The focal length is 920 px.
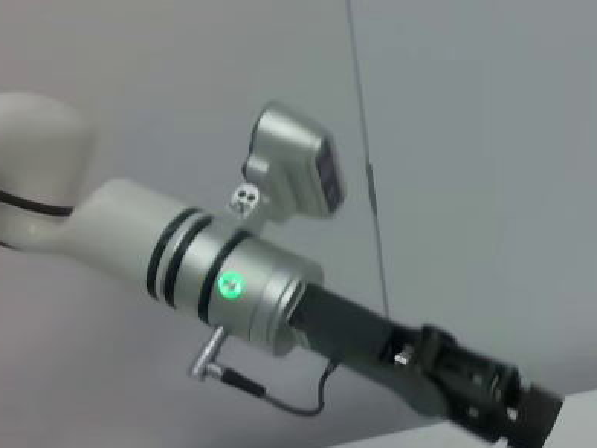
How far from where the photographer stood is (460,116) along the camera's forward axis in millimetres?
794

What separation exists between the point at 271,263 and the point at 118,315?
0.925 ft

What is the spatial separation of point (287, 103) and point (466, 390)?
0.348 metres

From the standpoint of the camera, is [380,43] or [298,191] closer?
[298,191]

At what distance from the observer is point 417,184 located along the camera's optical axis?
799 millimetres

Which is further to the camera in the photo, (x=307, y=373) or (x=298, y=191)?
(x=307, y=373)

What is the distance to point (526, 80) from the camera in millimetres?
795

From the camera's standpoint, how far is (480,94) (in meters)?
0.792

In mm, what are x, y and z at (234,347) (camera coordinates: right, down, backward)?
(-54, 106, -795)

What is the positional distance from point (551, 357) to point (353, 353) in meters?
0.395

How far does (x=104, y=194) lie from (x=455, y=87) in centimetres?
35.5

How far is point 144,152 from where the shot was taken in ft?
2.504

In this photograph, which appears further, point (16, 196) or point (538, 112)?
point (538, 112)

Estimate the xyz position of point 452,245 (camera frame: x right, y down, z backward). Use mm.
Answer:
(137, 19, -812)

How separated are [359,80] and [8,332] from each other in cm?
34.9

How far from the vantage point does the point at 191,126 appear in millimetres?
764

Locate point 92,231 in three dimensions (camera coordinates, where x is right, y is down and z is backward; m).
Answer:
(-0.118, 0.004, -0.547)

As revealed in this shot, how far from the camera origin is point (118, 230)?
1.782ft

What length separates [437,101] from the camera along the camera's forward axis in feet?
2.587

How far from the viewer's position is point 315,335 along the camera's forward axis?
515 millimetres

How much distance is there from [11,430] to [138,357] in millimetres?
115
